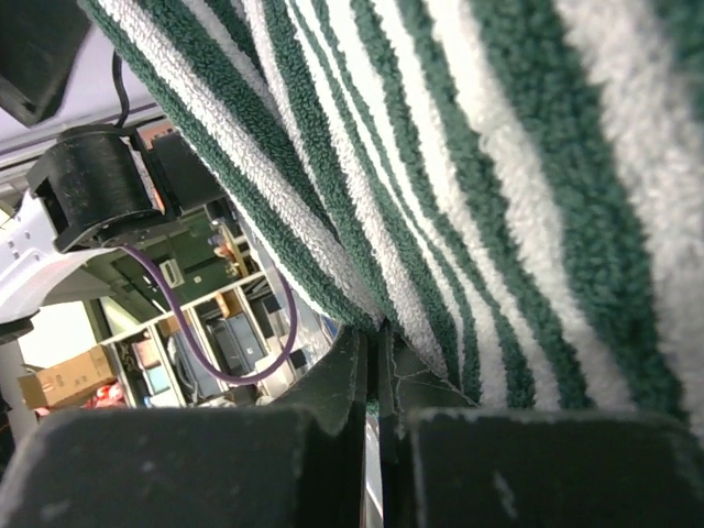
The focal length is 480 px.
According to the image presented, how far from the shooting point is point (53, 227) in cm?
37.1

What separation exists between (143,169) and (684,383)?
1.245ft

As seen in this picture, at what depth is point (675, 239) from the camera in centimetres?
7.1

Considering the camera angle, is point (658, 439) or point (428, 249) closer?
point (658, 439)

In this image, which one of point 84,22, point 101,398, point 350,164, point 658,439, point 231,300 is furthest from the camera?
point 231,300

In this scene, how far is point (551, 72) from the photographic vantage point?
72mm

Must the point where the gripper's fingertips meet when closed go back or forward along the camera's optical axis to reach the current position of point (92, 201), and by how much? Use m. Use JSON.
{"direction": "forward", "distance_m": 0.201}

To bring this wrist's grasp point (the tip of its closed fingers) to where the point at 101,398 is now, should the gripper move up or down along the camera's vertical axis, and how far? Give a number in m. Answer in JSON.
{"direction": "down", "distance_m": 0.940}

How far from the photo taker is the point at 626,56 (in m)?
0.066

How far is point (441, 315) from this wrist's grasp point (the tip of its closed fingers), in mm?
35

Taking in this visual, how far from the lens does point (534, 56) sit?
0.073 meters

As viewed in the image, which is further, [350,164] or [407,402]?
[350,164]

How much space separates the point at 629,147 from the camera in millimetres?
70

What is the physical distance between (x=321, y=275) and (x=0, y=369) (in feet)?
14.139

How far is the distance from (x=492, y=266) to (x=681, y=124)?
0.143ft

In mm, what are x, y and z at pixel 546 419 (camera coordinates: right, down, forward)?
(14, 11, 33)

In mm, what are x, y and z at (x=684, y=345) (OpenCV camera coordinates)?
(57, 14, 77)

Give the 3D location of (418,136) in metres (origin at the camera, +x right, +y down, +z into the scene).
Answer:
(0.014, -0.025, 0.095)

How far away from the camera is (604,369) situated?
91 mm

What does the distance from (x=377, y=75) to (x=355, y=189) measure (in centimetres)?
3.0

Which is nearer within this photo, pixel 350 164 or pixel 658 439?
pixel 658 439

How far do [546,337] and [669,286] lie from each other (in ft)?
0.091

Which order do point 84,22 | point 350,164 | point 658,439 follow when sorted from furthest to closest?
point 84,22
point 350,164
point 658,439

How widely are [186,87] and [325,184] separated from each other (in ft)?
0.141

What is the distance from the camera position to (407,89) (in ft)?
0.301

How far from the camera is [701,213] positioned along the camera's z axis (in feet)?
0.220

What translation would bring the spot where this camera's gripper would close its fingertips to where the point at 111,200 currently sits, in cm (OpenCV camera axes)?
(-18.0, -6.3, 20.3)
